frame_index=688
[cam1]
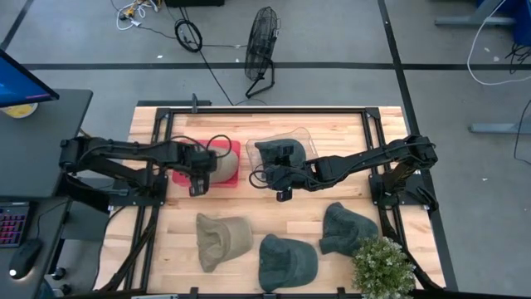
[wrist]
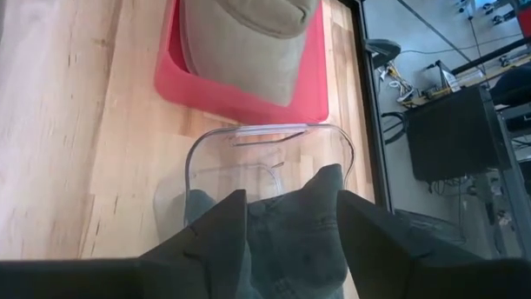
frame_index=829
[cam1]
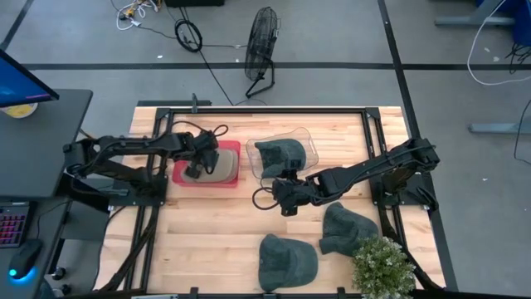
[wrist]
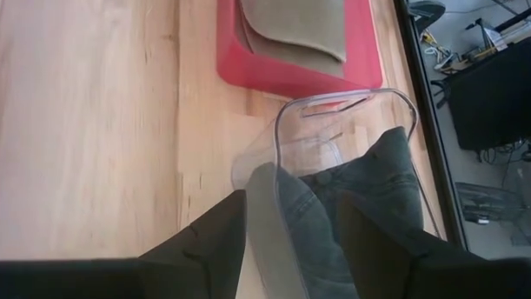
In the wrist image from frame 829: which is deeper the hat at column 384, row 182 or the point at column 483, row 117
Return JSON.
{"answer": "point at column 483, row 117"}
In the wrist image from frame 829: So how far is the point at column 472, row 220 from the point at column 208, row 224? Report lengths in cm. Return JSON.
{"answer_cm": 139.1}
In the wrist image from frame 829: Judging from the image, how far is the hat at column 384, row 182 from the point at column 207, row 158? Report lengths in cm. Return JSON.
{"answer_cm": 16.7}
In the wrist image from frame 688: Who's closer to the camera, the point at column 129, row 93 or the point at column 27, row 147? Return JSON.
{"answer": "point at column 27, row 147"}
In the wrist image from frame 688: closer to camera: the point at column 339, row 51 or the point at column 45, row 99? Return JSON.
{"answer": "point at column 45, row 99"}
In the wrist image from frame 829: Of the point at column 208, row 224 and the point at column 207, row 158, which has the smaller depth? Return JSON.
{"answer": "point at column 208, row 224"}
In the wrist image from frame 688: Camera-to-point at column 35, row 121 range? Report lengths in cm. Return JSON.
{"answer_cm": 21.7}
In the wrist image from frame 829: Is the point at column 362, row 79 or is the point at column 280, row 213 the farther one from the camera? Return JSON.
{"answer": "point at column 362, row 79"}
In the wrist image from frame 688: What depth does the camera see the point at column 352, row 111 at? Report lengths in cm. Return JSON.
{"answer_cm": 47.3}
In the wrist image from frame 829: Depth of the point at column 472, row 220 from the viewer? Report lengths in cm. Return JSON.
{"answer_cm": 113.1}
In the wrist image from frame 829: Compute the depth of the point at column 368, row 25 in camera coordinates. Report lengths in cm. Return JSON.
{"answer_cm": 35.4}
